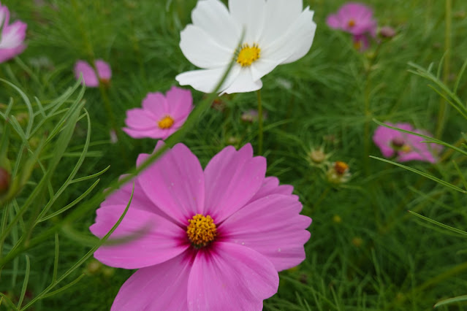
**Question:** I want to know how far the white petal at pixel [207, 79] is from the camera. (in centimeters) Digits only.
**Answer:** 18.8

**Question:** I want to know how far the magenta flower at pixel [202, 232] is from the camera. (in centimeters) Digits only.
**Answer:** 17.3

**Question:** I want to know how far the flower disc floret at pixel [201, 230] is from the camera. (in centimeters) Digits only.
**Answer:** 17.3

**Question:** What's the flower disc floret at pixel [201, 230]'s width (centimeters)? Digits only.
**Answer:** 1.2

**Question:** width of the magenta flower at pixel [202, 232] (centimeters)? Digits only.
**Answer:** 8.5

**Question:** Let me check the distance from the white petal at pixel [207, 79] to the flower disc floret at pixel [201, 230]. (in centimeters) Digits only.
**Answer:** 6.7

